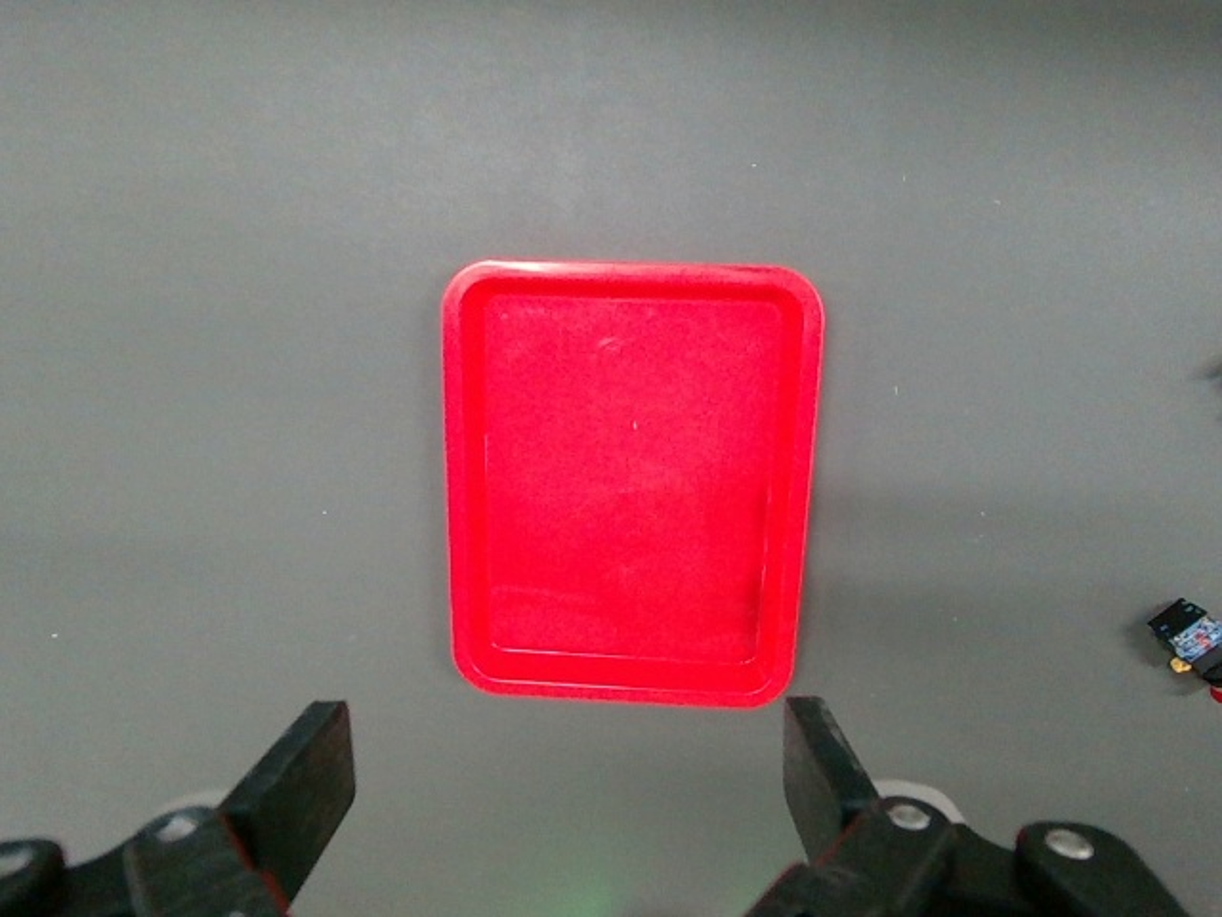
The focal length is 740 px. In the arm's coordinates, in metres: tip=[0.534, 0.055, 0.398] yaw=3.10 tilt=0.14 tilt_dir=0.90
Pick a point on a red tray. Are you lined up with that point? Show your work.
Red tray: at (631, 488)
Going straight down, the gripper lands at: (646, 443)
Error right in the picture ≈ -0.012 m
Error up in the picture ≈ -0.035 m
Picture right, in the arm's axes = (cos(yaw), sin(yaw)) = (cos(3.10), sin(3.10)) = (-0.999, 0.042)
Picture up, in the arm's axes = (-sin(yaw), cos(yaw)) = (-0.042, -0.999)
Move = error right · picture right + error up · picture up = -0.012 · (-0.999, 0.042) + (-0.035) · (-0.042, -0.999) = (0.013, 0.034) m
New position = tip + move = (0.534, 0.055) + (0.013, 0.034) = (0.547, 0.089) m
Distance to move = √(0.013² + 0.034²) = 0.036 m
Lined up (within 0.02 m)? 0.036 ≥ 0.02, so no
